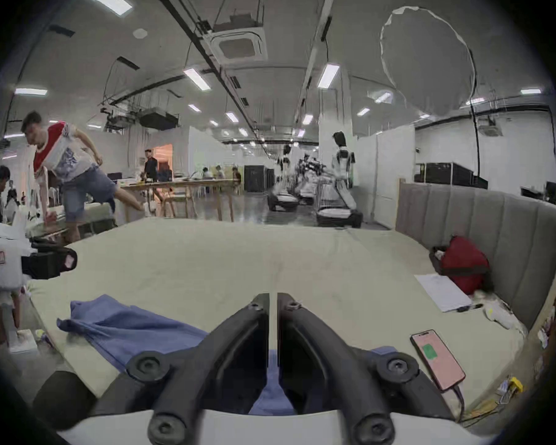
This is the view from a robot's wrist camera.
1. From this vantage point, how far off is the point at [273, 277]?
roughly 527 mm
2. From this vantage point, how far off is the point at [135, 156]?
roughly 5599 mm
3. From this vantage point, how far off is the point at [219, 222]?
roughly 1161 mm
